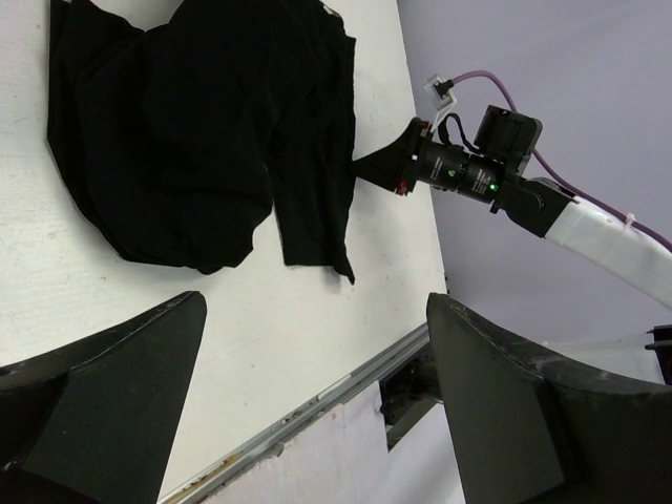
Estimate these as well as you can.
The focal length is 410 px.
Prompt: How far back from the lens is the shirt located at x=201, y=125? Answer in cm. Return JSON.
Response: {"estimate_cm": 34.2}

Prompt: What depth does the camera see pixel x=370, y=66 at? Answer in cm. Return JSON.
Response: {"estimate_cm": 70.3}

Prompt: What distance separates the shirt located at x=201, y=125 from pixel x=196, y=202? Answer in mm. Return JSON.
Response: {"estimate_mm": 65}

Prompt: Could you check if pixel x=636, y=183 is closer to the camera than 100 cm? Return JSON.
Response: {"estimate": true}

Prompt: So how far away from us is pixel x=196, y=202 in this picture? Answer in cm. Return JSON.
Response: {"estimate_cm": 36.2}

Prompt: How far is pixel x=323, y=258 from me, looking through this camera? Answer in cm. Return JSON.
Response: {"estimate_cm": 53.8}

